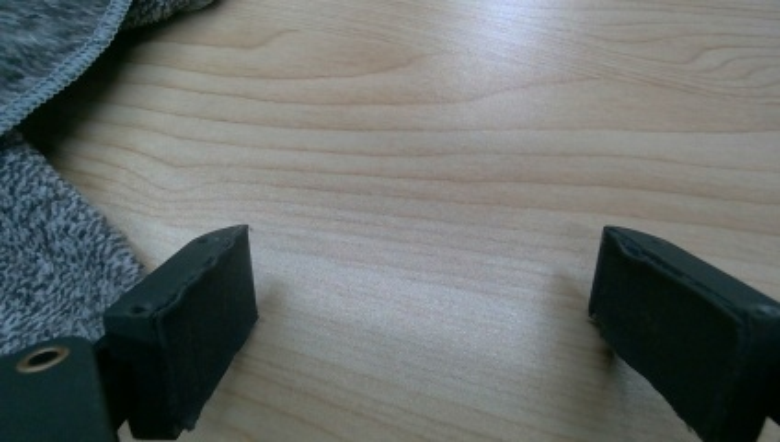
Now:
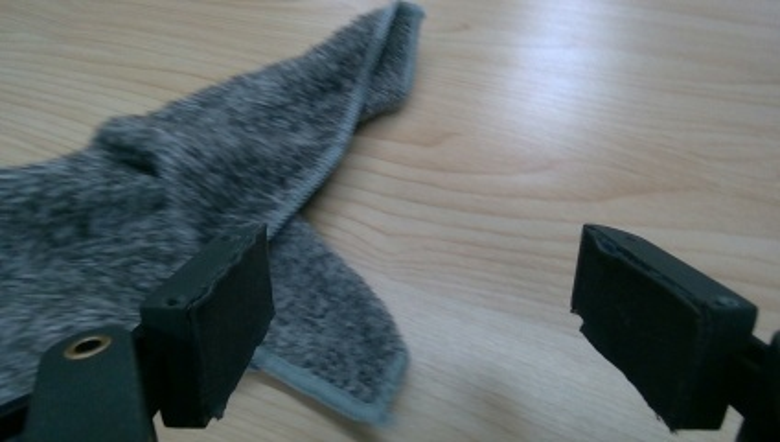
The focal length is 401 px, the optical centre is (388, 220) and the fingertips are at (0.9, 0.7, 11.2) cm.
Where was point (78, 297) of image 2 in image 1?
out of view
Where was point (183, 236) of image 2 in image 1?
out of view
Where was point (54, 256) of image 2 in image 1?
out of view
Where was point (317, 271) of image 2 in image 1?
[38, 222]
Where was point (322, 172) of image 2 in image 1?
[58, 81]
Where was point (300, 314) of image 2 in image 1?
[10, 286]
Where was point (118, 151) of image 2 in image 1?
out of view
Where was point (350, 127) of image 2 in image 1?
[115, 21]
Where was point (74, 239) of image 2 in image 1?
out of view
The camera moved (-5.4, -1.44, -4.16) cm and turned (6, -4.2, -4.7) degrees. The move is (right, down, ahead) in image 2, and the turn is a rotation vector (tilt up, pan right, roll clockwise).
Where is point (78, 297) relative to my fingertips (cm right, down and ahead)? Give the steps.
In image 1: out of view, so can't triangulate
Estimated depth ≈ 13.6 cm
Right of the camera = (x − centre x) × depth ÷ focal length = (78 − 388) × 13.6 ÷ 401 = -10.5 cm
Down from the camera = (y − centre y) × depth ÷ focal length = (297 − 220) × 13.6 ÷ 401 = 2.6 cm
From the fingertips = (right, down, depth) − fingertips = (-10.5, 2.6, 13.6) − (0.9, 0.7, 11.2) = (-11.4, 1.9, 2.4) cm
Between the fingers? no
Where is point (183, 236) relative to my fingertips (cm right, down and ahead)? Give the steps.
In image 1: out of view, so can't triangulate
Estimated depth ≈ 13.9 cm
Right of the camera = (x − centre x) × depth ÷ focal length = (183 − 388) × 13.9 ÷ 401 = -7.1 cm
Down from the camera = (y − centre y) × depth ÷ focal length = (236 − 220) × 13.9 ÷ 401 = 0.6 cm
From the fingertips = (right, down, depth) − fingertips = (-7.1, 0.6, 13.9) − (0.9, 0.7, 11.2) = (-8.0, -0.1, 2.7) cm
Between the fingers? no
